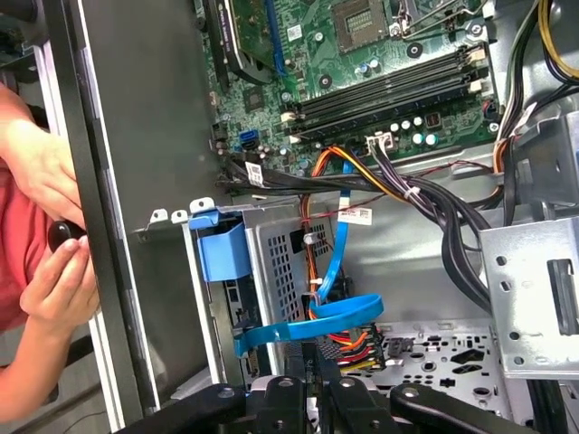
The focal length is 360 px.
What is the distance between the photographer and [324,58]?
311mm

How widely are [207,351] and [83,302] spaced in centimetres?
31.7

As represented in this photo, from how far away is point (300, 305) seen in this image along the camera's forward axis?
25.1 centimetres

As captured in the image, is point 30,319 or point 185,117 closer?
point 185,117

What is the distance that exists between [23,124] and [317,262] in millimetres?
474

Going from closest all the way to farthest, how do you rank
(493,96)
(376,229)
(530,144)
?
(530,144) < (493,96) < (376,229)

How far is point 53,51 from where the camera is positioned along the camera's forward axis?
0.224 meters

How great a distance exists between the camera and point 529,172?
0.644 feet

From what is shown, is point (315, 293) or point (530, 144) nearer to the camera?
point (530, 144)

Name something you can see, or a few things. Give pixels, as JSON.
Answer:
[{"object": "blue cable", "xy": [335, 316]}]

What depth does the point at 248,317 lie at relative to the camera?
0.684ft

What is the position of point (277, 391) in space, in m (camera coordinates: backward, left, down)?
(-0.105, 0.003, 0.050)

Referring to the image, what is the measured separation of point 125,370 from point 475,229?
227 mm

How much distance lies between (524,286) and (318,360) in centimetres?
8.4

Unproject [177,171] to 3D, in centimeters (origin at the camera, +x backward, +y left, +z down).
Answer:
(-29.4, 9.0, -4.1)

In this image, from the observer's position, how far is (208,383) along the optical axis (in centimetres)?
24.6

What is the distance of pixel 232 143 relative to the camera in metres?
0.358

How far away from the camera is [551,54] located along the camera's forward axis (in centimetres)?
22.1
